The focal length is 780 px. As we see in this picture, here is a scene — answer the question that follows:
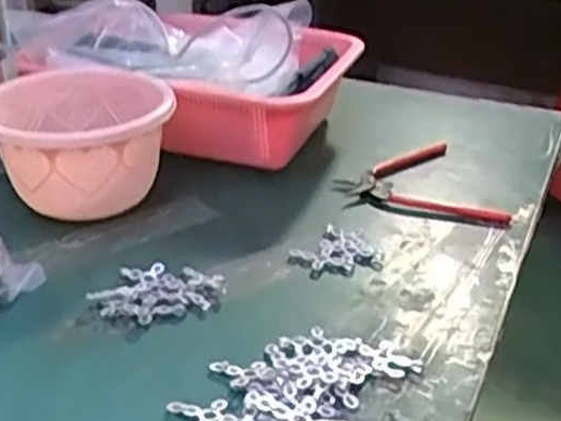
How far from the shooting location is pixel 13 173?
59.5cm

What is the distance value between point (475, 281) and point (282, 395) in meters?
0.183

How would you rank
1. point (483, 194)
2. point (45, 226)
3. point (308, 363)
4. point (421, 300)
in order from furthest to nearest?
point (483, 194) > point (45, 226) > point (421, 300) > point (308, 363)

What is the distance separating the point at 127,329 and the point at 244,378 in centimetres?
9.2

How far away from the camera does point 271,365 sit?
0.459 m

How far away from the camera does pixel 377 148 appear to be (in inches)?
31.95

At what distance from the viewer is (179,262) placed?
0.556 metres

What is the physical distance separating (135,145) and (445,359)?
0.273 meters

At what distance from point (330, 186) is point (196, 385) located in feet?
0.869

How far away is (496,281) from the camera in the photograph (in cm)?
55.0

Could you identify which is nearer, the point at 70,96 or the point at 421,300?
the point at 421,300

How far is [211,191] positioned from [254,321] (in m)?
0.185

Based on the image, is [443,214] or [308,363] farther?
[443,214]

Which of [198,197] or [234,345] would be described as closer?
[234,345]

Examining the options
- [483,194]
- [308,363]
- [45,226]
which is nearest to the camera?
[308,363]

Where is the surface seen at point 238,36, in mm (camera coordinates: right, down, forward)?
(-40, -166, 749)

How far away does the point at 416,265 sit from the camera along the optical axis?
559 mm

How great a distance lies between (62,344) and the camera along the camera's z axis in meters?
0.489

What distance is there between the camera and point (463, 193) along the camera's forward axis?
688mm

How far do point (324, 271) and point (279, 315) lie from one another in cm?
6.3

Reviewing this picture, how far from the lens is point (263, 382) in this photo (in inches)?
17.48

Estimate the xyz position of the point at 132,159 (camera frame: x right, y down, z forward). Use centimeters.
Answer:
(-11.1, -3.8, 59.1)

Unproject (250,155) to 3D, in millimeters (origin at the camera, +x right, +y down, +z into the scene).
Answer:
(-26, -48, 682)
